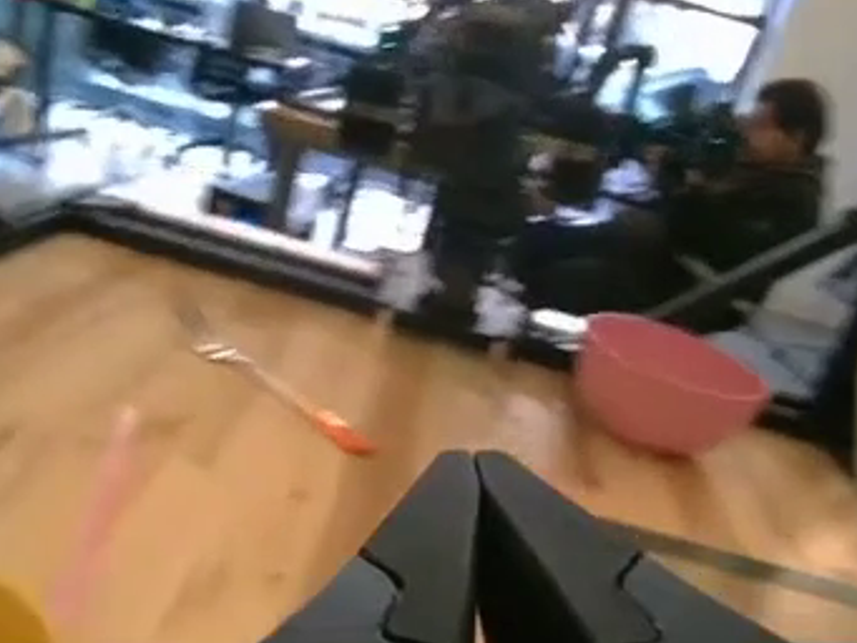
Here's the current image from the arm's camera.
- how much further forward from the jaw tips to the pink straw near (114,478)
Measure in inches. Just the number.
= 10.9
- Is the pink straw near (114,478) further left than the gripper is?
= yes
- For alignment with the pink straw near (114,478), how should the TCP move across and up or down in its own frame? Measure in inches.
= left 6.3, down 5.9
